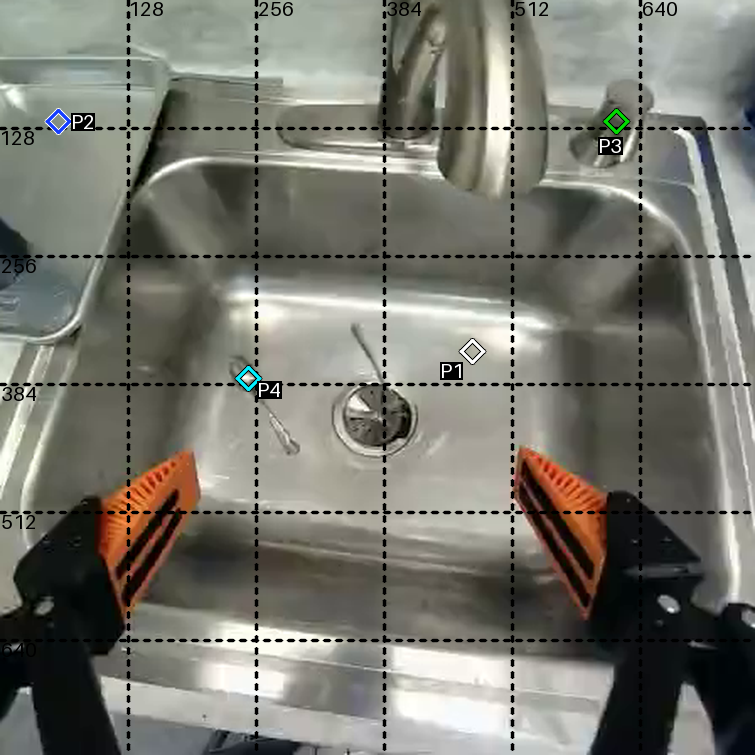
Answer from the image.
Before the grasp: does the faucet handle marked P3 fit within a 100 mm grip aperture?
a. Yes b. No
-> a. Yes
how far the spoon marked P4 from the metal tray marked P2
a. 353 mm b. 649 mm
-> a. 353 mm
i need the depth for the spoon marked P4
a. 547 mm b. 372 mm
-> a. 547 mm
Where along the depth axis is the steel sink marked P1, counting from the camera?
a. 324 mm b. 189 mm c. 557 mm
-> c. 557 mm
